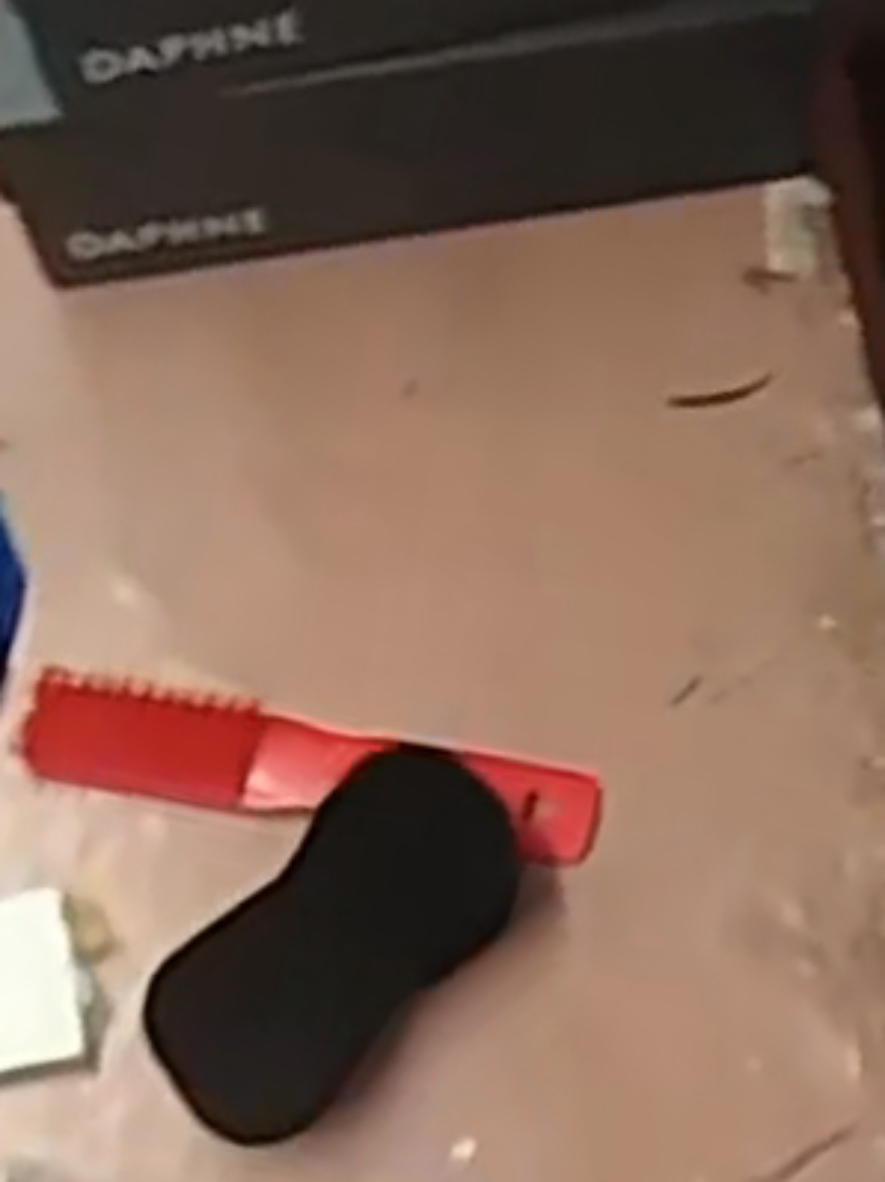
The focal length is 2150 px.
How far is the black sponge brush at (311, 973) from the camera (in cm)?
65.7
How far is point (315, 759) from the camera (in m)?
0.698
